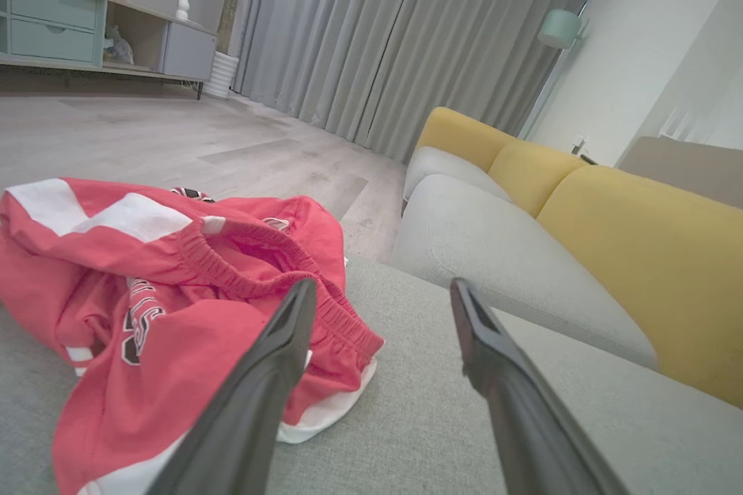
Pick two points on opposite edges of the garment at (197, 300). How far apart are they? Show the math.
Actual size ≈ 21.7 cm
Endpoints: (51, 347), (342, 254)
Size in the image = √((342 - 51)² + (347 - 254)²) = 305 px
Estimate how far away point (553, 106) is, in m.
2.827
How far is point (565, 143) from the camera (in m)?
2.359
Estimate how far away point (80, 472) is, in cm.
13.3
